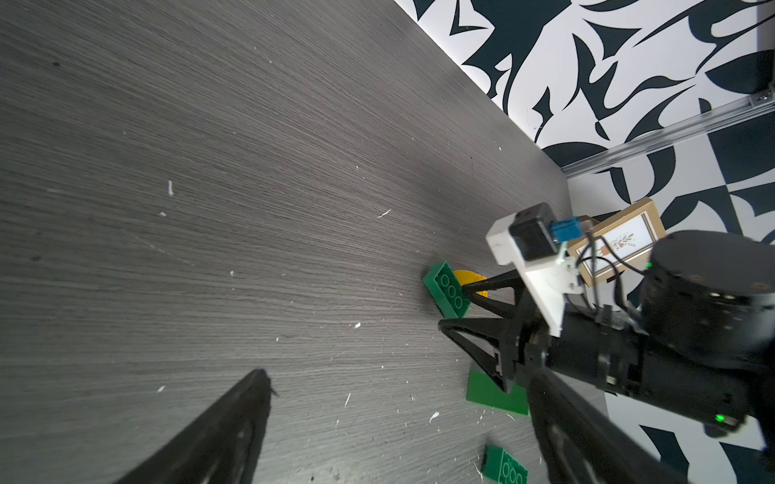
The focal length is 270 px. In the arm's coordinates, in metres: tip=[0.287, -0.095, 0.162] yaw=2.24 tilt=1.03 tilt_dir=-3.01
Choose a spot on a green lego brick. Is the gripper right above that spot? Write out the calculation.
Green lego brick: pixel (442, 284)
Where the gripper would land: (266, 363)
Error right in the image ≈ 0.177 m
Error up in the image ≈ 0.072 m
Image right, in the arm's axes = (cos(yaw), sin(yaw)) = (cos(2.24), sin(2.24)) = (-0.620, 0.784)
Image up, in the arm's axes = (-sin(yaw), cos(yaw)) = (-0.784, -0.620)
Move = error right × image right + error up × image up = 0.177 × (-0.620, 0.784) + 0.072 × (-0.784, -0.620) = (-0.166, 0.094) m
New position = tip + move = (0.287, -0.095) + (-0.166, 0.094) = (0.121, -0.001) m
Distance to move = √((-0.166)² + 0.094²) = 0.191 m
Lined up (within 0.02 m)? 0.191 ≥ 0.02, so no
